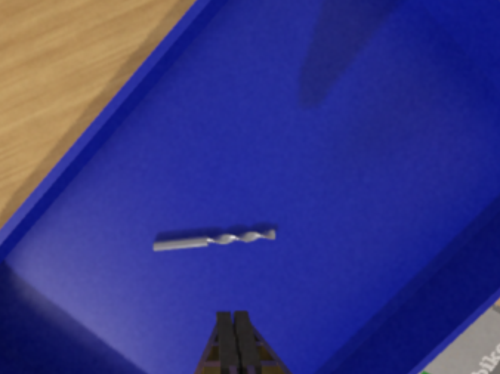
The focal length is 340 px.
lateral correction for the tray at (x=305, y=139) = right
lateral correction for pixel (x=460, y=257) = right
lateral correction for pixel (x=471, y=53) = right
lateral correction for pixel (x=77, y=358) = left
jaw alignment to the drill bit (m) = 0.01 to the left; 0.01 up
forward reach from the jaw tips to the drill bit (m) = 0.07
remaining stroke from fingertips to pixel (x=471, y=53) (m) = 0.08
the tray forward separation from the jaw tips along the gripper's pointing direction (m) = 0.08
